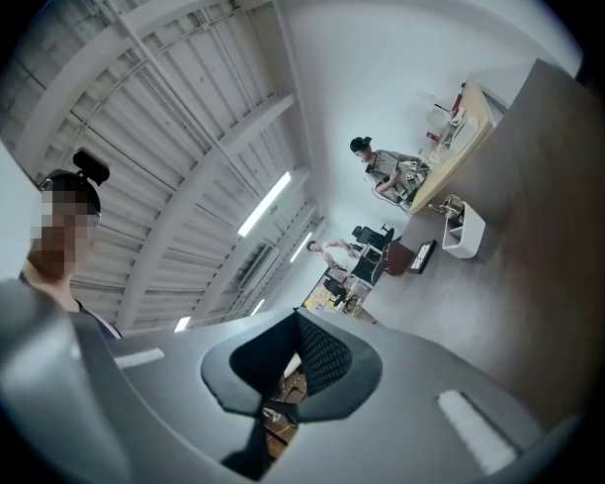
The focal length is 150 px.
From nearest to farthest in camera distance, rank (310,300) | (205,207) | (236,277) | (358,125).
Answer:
(358,125), (205,207), (236,277), (310,300)

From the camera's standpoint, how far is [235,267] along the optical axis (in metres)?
3.05

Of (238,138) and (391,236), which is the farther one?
(391,236)

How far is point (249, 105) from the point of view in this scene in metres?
1.56

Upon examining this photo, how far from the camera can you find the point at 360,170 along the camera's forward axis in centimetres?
250.0

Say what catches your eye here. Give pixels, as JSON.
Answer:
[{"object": "container", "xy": [465, 230]}]

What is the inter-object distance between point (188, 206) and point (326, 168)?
8.926 ft

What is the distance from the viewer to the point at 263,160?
244.1cm

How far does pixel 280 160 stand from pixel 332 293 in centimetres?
423.4

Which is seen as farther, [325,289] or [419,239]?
[325,289]

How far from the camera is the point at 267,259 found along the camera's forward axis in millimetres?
3981

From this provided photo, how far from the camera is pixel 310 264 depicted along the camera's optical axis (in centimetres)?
492.9

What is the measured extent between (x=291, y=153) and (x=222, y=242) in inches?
92.15

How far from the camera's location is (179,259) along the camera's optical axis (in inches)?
80.55

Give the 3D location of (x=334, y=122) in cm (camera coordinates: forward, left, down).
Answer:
(186.2, -49.6, -179.4)

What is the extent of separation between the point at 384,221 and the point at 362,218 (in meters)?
0.69

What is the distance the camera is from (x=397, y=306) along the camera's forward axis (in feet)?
1.78

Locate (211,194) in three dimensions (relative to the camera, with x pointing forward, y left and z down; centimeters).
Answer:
(196.3, 136.4, -70.2)
